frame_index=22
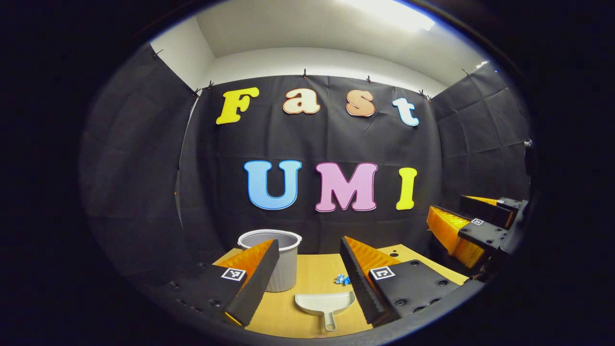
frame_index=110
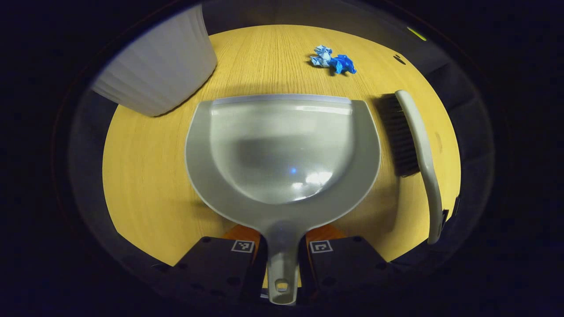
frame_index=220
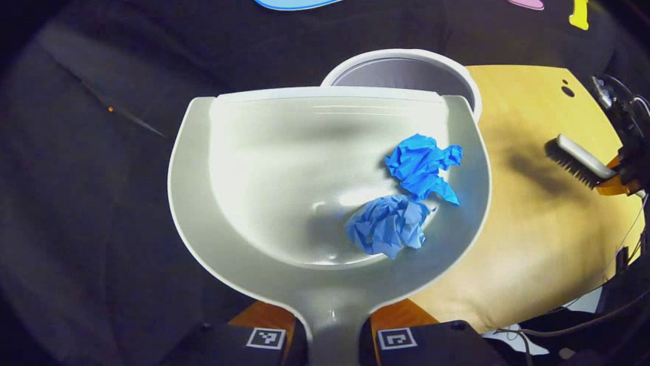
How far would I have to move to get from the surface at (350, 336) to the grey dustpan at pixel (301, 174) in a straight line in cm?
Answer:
11.2 cm.
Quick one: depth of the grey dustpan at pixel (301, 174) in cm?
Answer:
15.4 cm.
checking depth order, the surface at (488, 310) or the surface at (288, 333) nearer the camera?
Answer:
The surface at (288, 333).
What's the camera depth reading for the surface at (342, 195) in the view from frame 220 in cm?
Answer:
15.1 cm.
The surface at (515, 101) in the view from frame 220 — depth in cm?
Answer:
26.6 cm.
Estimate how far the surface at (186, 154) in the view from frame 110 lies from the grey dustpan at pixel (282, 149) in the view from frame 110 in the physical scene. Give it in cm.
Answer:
10.4 cm.
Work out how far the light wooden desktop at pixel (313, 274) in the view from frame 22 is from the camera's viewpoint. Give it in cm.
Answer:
56.2 cm.
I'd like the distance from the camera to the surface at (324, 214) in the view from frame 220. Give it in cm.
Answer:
14.9 cm.
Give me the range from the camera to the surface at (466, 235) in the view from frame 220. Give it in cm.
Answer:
11.8 cm.
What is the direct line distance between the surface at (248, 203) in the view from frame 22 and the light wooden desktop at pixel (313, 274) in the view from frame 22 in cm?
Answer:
56.2 cm.
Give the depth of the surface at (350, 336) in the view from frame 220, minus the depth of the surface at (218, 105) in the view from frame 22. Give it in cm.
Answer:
-80.2 cm.
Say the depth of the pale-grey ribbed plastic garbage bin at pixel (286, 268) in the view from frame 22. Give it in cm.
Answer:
41.8 cm.
